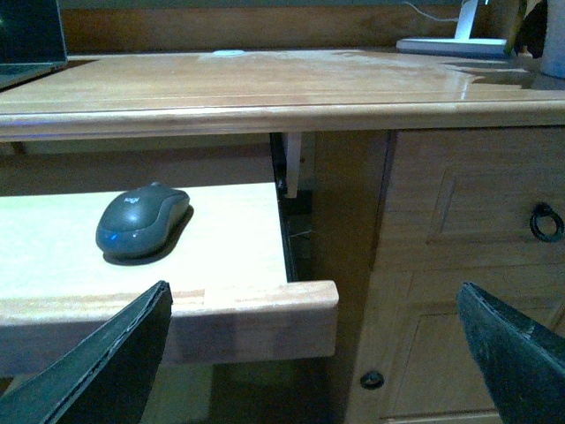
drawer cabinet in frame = Yes.
